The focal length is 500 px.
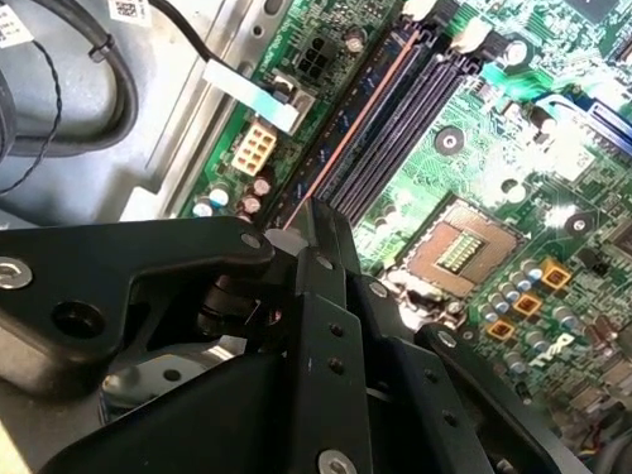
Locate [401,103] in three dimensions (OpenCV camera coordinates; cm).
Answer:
(3.2, -5.0, 18.9)

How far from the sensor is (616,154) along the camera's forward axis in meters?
0.210

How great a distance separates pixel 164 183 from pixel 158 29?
0.207ft

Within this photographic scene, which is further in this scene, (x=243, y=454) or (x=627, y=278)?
(x=627, y=278)

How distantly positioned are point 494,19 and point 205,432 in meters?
0.174

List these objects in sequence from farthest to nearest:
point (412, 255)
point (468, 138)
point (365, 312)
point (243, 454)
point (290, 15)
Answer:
point (412, 255)
point (468, 138)
point (290, 15)
point (365, 312)
point (243, 454)

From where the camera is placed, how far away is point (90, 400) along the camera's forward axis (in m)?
0.068

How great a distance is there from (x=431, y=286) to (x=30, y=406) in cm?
19.8

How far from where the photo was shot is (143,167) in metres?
0.219

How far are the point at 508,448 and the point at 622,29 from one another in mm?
164

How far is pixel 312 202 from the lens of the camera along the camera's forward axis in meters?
0.155

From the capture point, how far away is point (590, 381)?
10.92 inches

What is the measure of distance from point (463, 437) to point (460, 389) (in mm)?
26

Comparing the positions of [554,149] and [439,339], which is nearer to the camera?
[439,339]

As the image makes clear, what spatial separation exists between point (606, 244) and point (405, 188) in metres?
0.100

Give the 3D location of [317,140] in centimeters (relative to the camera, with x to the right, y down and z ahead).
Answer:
(0.1, -3.7, 19.1)

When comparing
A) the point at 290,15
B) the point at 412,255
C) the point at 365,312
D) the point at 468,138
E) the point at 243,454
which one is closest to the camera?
the point at 243,454

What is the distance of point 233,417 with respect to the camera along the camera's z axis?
71mm

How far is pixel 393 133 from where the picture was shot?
0.640 ft

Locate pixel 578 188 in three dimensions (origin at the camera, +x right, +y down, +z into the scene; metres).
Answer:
(0.112, -0.021, 0.217)

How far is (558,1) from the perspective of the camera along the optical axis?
179 mm

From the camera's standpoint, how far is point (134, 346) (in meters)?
0.091

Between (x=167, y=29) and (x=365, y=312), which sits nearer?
(x=365, y=312)
